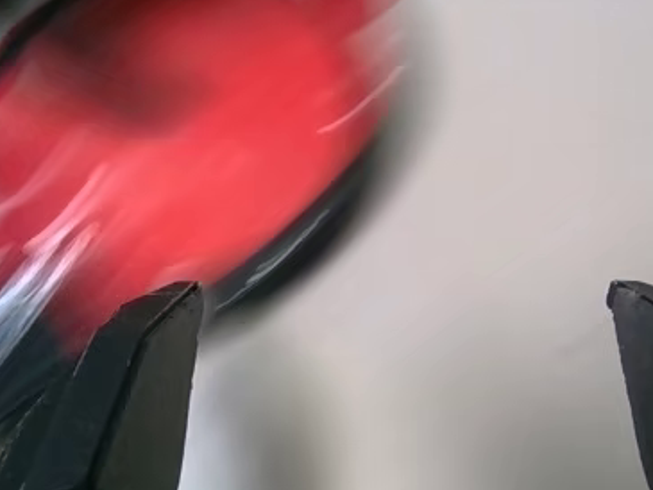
1. From the camera, how far is the case seen at 129,142? A rough figure will do.
It's 12 in away.
2. The surface at 340,79 and the surface at 444,476: which one is nearer to the camera?
I'd say the surface at 444,476.
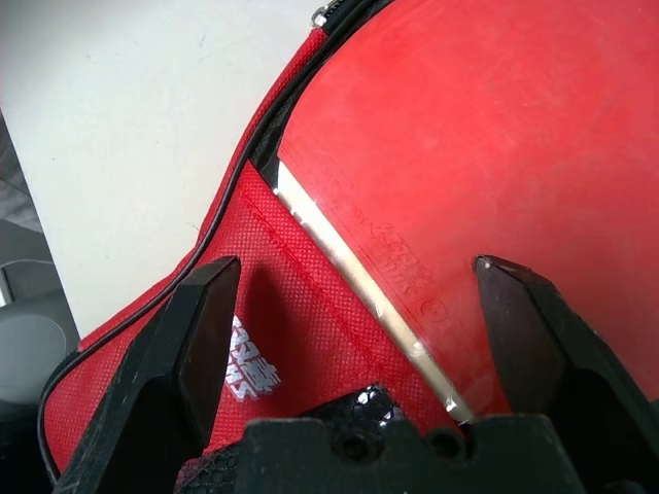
3. From the camera, how far is the white logo seen at 253,365? A rough figure will do.
It's 5 in away.
4. The surface at 474,135 and the surface at 200,338: which one is nearer to the camera?
I'd say the surface at 200,338.
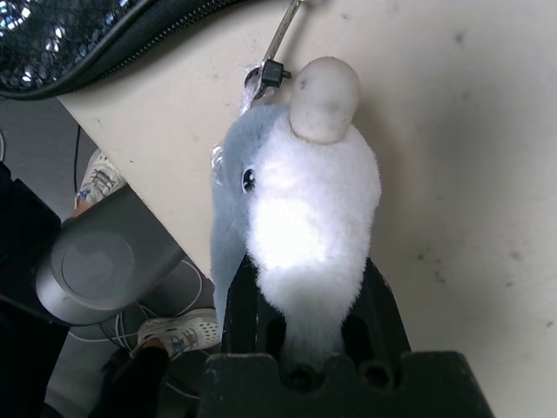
5. From the camera, how far is the metal link seen at 280,32? A rough figure will do.
It's 4 in away.
6. The surface at 269,273 and the surface at 113,363: which one is nearer to the camera?
I'd say the surface at 269,273.
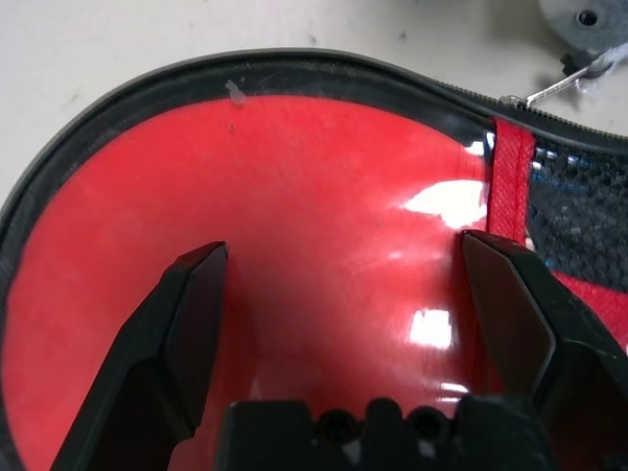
7. From the camera, how far is the surface at 102,405? A rough figure will do.
It's 3 in away.
8. The surface at 92,33 and the surface at 468,290: which one is nearer to the camera?
I'd say the surface at 468,290.
